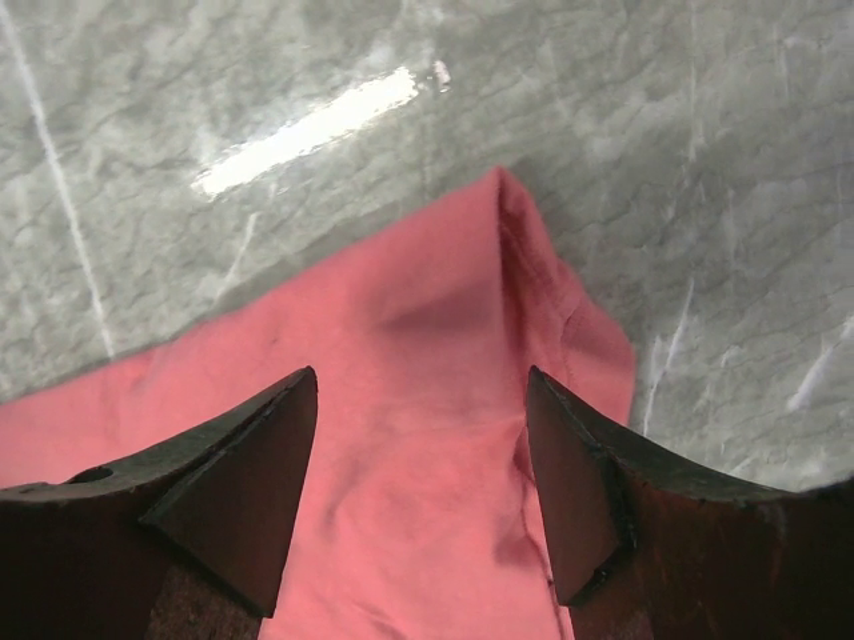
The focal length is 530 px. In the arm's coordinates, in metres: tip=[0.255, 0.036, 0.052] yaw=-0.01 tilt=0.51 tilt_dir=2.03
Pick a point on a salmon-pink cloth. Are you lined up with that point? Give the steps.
Salmon-pink cloth: pixel (422, 326)
Going straight down, the gripper lands at: (449, 328)
Error right in the image ~ -0.009 m
Error up in the image ~ 0.000 m
Image right, in the arm's axes = (cos(yaw), sin(yaw)) = (cos(-0.01), sin(-0.01)) = (1.000, -0.010)
Image up, in the arm's axes = (-sin(yaw), cos(yaw)) = (0.010, 1.000)
Move = error right * image right + error up * image up = -0.009 * (1.000, -0.010) + 0.000 * (0.010, 1.000) = (-0.009, 0.000) m
Goal = tip + move = (0.255, 0.036) + (-0.009, 0.000) = (0.246, 0.036) m
Distance to move = sqrt((-0.009)**2 + 0.000**2) = 0.009 m
Lined up (within 0.02 m)? 0.009 < 0.02, so yes
